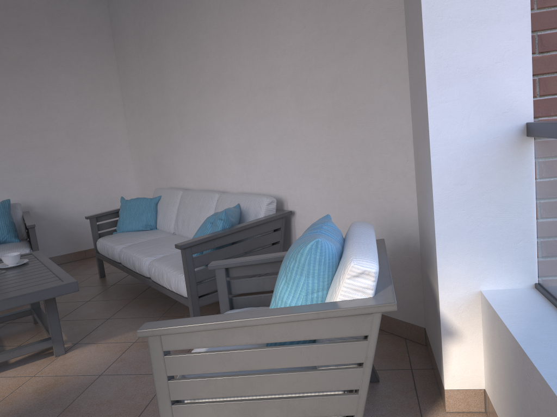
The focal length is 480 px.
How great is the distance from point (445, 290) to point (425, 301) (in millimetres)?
539

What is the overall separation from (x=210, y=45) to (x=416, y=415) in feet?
9.71

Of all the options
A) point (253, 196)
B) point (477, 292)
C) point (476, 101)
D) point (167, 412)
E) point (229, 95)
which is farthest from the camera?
point (229, 95)

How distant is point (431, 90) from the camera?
171 cm

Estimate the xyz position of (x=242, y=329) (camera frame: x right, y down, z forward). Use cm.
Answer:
(-11, 37, 146)

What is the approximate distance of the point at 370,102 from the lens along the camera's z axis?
250cm

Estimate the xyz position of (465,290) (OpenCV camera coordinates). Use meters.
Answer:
(0.70, 0.31, 1.81)

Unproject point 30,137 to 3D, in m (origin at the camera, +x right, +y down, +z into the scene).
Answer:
(-2.61, -0.75, 5.07)

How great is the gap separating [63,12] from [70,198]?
2.01 meters

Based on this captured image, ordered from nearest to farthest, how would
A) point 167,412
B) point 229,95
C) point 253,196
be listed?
1. point 167,412
2. point 253,196
3. point 229,95

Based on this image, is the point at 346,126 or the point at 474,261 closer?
the point at 474,261

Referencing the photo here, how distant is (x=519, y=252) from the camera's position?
1.76 metres

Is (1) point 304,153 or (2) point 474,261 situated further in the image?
(1) point 304,153

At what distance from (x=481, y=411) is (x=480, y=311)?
41 centimetres

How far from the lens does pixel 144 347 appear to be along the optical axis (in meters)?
2.85

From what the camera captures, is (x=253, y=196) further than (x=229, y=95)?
No

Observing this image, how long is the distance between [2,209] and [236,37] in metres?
2.88

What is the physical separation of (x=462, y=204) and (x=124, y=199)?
3514 mm

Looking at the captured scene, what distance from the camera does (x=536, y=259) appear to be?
1.75m

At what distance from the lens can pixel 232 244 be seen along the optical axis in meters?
3.31

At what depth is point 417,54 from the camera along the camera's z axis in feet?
6.20

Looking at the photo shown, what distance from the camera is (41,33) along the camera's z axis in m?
5.06

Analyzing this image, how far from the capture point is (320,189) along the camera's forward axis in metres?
2.95
